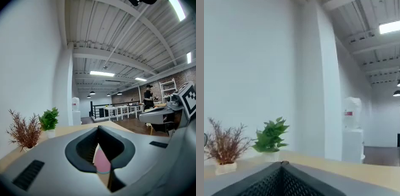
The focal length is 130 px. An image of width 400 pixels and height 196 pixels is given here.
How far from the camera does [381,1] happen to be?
1.724 m

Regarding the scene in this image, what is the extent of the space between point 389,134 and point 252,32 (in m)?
5.108

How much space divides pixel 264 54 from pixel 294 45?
1.513 ft

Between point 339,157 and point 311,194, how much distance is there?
167.4cm

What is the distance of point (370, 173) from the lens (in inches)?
23.19

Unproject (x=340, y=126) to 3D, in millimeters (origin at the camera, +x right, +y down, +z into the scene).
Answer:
(476, 356, 1564)

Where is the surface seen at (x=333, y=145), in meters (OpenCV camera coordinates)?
(0.354, 0.524, 1.379)

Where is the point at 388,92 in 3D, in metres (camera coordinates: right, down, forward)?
(3.152, -0.199, 4.303)

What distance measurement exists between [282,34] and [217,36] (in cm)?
68.2

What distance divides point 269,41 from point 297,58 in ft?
1.336

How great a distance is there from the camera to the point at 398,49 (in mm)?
3140

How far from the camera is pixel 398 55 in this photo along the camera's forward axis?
3.467 m

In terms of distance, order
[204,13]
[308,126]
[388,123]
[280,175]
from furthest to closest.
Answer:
[388,123] → [308,126] → [204,13] → [280,175]

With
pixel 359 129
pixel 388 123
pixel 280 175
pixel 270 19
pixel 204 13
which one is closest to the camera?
pixel 280 175

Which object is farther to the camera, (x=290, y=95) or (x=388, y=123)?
(x=388, y=123)

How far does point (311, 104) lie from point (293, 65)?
44.6 cm

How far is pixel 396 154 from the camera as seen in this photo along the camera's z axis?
9.770 feet

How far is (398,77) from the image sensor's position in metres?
4.157

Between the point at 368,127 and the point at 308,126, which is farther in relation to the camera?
the point at 368,127

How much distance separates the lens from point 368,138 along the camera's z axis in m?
4.315

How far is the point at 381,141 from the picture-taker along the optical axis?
13.884 ft

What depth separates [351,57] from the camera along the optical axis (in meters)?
3.321

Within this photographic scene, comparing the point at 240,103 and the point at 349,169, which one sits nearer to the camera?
the point at 349,169
